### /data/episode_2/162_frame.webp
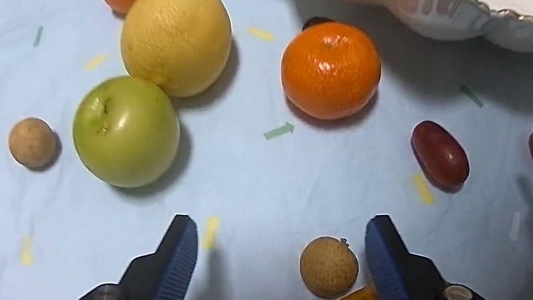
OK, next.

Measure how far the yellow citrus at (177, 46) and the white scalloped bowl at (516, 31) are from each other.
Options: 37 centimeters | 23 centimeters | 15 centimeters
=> 15 centimeters
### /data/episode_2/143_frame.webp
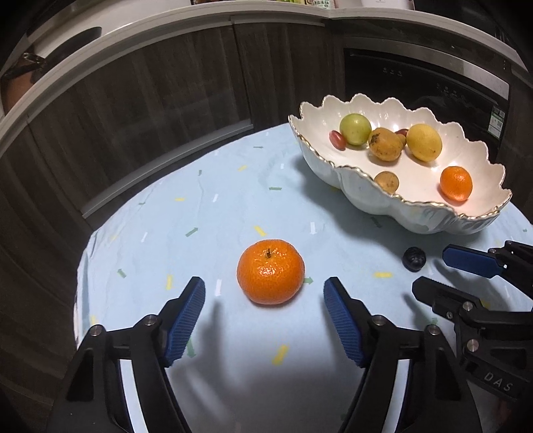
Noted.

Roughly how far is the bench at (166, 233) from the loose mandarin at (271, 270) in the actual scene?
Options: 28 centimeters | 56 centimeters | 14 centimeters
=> 14 centimeters
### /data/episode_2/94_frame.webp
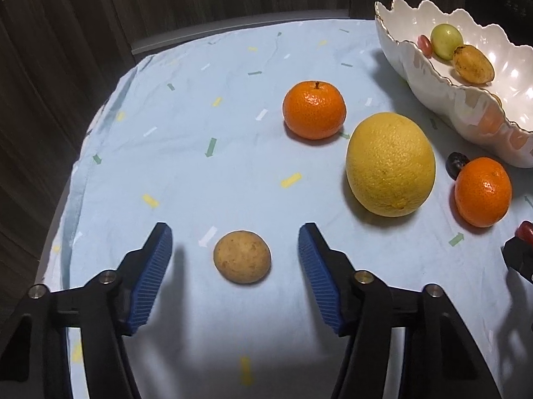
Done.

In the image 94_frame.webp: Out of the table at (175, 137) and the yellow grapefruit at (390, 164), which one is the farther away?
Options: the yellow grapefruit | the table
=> the table
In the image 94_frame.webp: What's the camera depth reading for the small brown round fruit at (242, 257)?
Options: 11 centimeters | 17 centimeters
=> 11 centimeters
